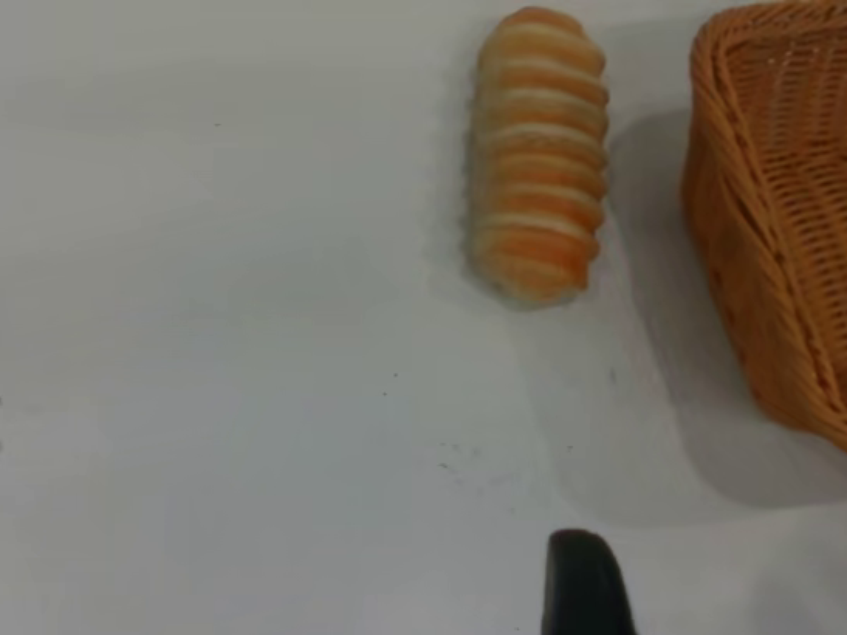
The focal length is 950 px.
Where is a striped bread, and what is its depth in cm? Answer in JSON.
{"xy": [541, 120], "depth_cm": 43.4}
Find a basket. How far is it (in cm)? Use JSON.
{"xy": [795, 177], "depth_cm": 47.6}
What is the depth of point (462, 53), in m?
0.49
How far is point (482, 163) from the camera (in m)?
0.44
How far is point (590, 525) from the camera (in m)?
0.42
